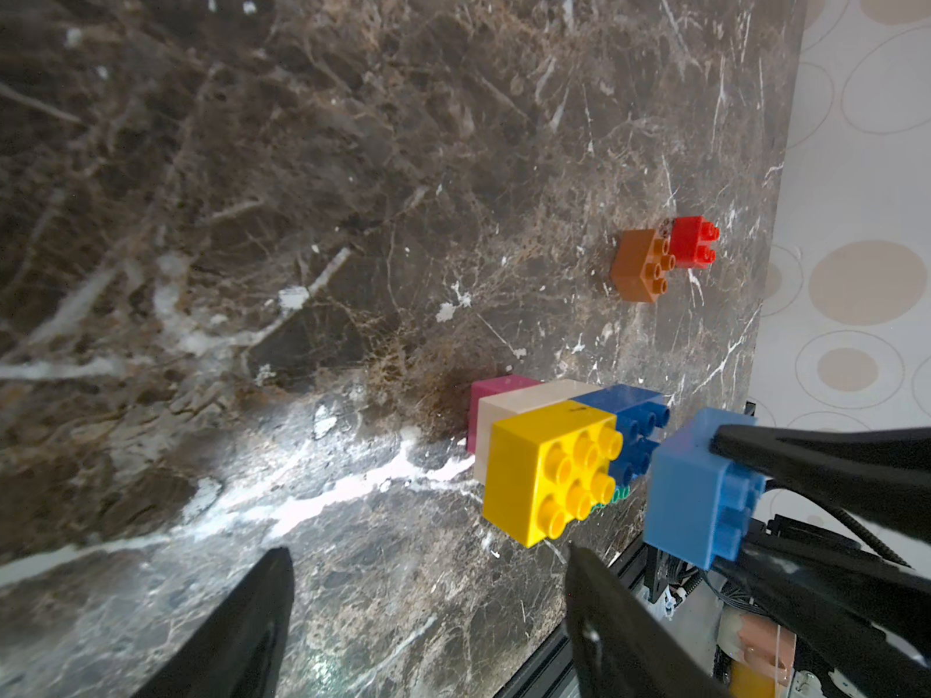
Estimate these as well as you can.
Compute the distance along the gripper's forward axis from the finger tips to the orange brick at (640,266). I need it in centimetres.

16.8 centimetres

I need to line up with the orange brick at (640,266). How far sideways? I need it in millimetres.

right by 128 millimetres

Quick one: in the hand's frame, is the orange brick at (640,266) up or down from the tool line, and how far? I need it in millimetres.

up by 23 millimetres

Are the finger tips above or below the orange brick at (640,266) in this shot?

below

